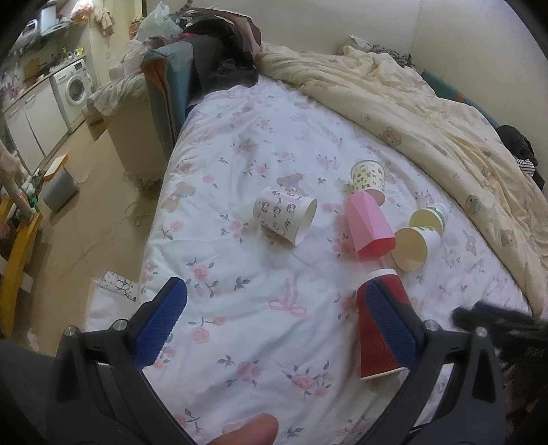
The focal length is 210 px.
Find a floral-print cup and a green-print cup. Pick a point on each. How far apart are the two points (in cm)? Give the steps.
Floral-print cup: at (288, 214), depth ~ 26.7 cm
Green-print cup: at (434, 215), depth ~ 28.9 cm
Gap in the image plane ~ 25.9 cm
Depth gap = 28.9 - 26.7 = 2.2 cm
Distance = sqrt(gap in the image plane**2 + depth gap**2) = sqrt(25.9**2 + 2.2**2) = 26.0 cm
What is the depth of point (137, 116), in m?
0.565
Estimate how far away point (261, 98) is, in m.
0.578
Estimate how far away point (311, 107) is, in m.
0.597
